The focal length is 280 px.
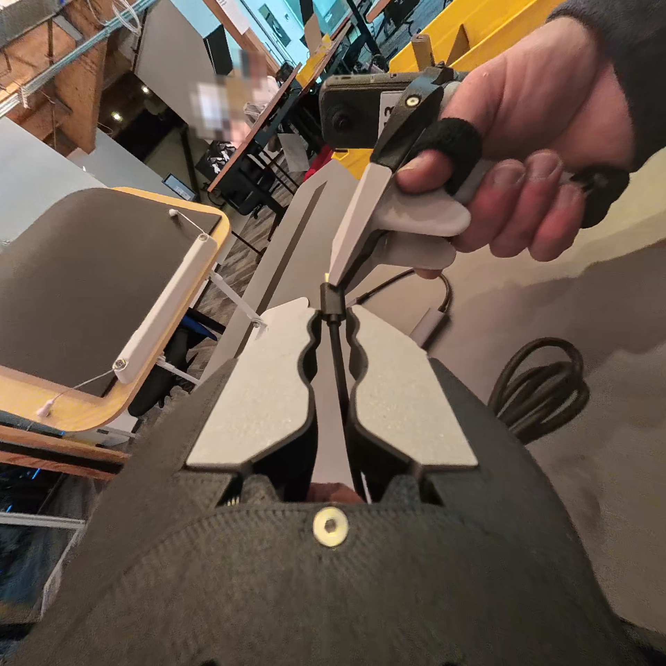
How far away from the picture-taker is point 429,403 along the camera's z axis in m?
0.077

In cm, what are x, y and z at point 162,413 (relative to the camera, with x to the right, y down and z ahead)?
(-186.6, 88.1, 306.4)

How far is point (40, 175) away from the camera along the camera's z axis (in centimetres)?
349.0

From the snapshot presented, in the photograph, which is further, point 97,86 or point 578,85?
point 97,86

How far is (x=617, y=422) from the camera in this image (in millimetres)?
150

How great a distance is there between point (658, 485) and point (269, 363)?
0.616ft

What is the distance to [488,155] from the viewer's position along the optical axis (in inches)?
6.32

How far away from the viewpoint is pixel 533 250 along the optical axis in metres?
0.164

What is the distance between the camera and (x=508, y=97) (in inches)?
5.54

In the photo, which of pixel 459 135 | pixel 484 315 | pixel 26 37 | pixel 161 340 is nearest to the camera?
pixel 459 135

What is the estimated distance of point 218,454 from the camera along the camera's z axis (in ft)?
0.212

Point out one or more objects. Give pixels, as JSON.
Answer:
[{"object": "cable", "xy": [340, 364]}]

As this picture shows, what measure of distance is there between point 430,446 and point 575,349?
0.532 ft

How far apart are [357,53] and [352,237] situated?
16.218 feet

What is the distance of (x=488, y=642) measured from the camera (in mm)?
38

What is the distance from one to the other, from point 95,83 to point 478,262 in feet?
23.435

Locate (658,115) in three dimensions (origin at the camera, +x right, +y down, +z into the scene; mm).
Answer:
(153, -102, 132)
